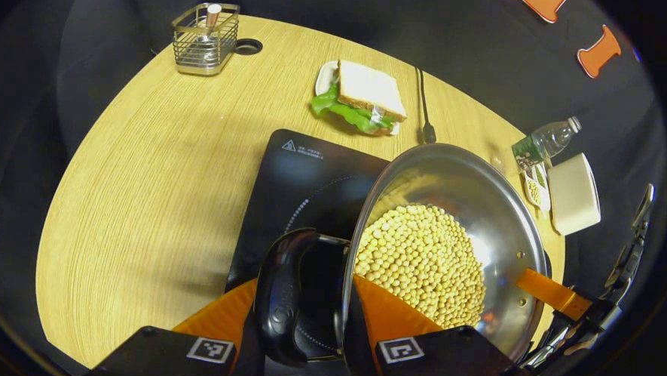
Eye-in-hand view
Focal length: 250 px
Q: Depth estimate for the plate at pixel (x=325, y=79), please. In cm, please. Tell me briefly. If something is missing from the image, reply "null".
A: Roughly 27.5 centimetres from the viewpoint.
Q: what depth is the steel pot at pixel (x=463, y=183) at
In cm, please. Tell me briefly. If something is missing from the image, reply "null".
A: Estimated at 21.6 centimetres.
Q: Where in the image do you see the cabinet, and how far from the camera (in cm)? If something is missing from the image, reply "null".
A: null
